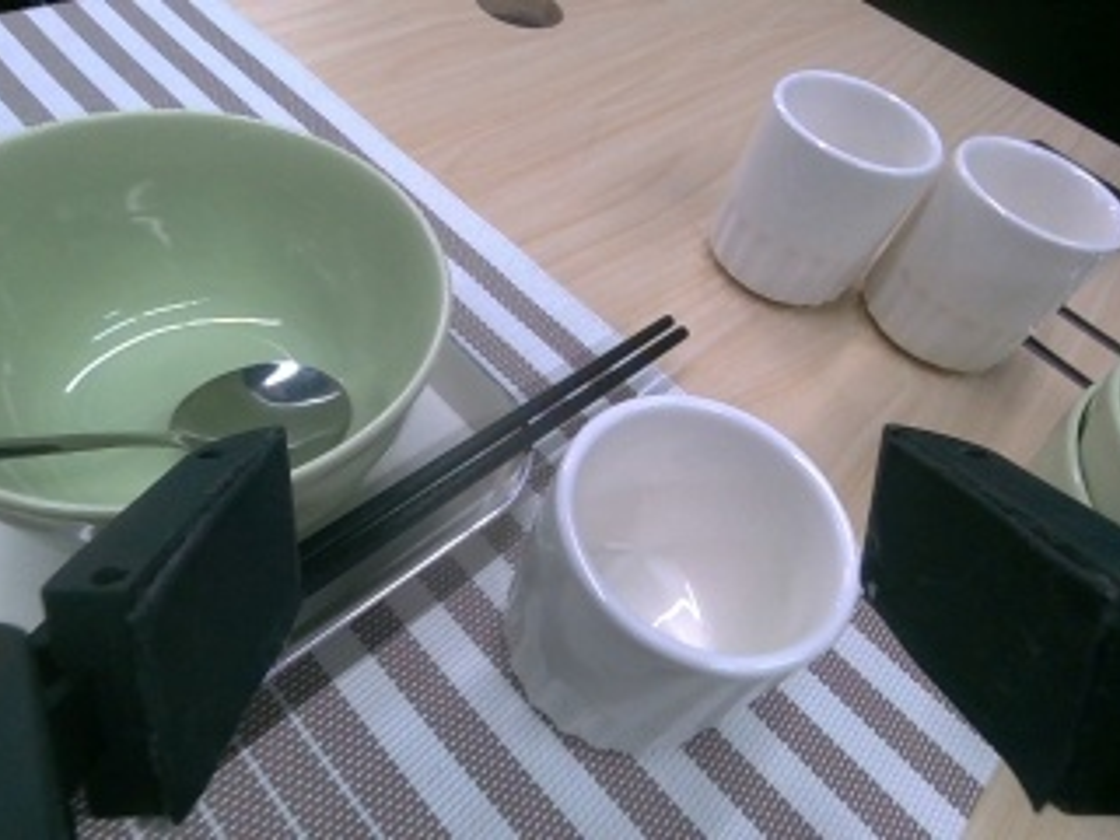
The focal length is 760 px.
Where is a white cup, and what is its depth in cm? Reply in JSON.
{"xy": [684, 586], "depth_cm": 20.2}
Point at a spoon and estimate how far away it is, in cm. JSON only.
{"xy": [281, 393], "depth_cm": 20.7}
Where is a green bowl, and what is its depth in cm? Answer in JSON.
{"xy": [134, 253], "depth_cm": 20.8}
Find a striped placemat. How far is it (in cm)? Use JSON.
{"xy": [397, 743], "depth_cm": 18.0}
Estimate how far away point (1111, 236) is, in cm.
26.0
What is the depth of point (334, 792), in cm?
17.1
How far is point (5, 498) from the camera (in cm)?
12.8
